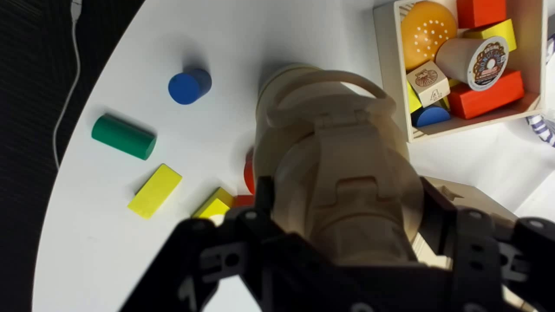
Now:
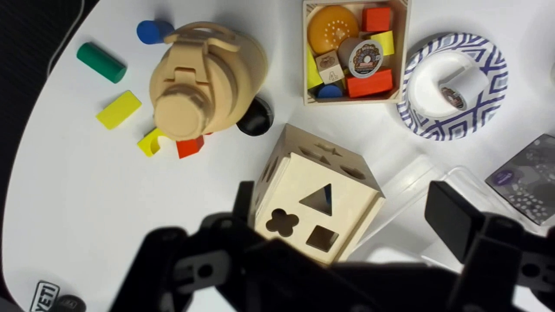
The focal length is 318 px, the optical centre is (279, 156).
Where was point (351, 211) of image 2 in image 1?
hidden
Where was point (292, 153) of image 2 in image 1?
hidden
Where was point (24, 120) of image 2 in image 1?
[37, 199]
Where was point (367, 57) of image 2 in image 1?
[491, 61]
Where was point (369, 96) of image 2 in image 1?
[493, 112]
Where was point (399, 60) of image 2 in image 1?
[533, 56]
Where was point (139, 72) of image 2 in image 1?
[172, 138]
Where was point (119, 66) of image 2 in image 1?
[148, 138]
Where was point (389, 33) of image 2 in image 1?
[507, 22]
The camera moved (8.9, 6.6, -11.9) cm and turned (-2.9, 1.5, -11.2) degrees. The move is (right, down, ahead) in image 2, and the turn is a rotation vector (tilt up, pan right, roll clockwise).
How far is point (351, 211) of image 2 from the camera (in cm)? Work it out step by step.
Same point in image 1: hidden, so can't triangulate
Depth by eye ≈ 41.6 cm
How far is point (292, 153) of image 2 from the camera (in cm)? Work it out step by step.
Same point in image 1: hidden, so can't triangulate
Depth by eye ≈ 39.1 cm
